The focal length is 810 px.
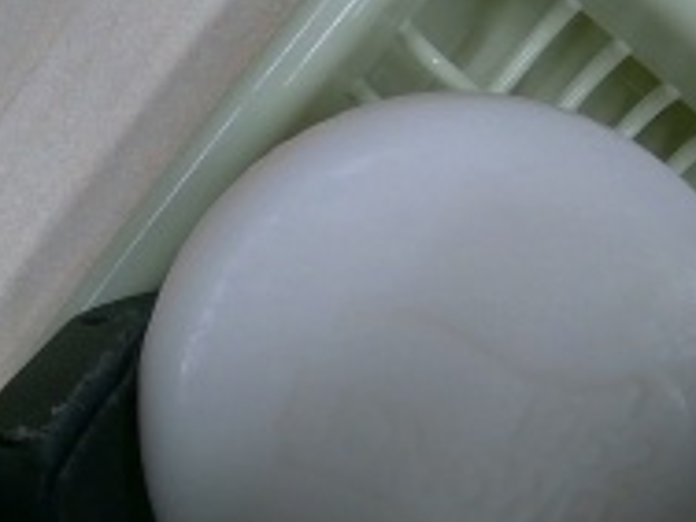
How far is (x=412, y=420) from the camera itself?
0.073m

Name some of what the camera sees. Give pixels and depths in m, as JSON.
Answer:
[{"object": "round white soap bar", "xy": [460, 409], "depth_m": 0.073}]

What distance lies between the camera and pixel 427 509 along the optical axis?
7.3 centimetres

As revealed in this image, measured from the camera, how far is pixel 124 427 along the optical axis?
8.0 cm

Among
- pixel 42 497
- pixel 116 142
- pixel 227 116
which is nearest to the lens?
pixel 42 497

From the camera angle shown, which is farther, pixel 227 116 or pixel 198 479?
pixel 227 116

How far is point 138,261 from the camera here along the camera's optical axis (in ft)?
0.368

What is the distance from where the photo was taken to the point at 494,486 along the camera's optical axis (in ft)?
0.239

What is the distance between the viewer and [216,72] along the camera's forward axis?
127 mm

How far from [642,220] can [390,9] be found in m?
0.053

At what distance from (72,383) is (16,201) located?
0.212 feet

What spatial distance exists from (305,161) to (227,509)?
0.034 metres

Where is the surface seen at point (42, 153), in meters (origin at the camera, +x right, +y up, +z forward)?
(-0.048, 0.017, 0.128)

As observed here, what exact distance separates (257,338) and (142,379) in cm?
1.4

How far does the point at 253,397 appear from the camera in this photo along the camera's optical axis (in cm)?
7.4

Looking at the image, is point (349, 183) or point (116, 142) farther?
point (116, 142)

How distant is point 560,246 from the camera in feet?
0.238

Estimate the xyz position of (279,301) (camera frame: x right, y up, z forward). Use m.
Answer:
(-0.006, -0.004, 0.074)
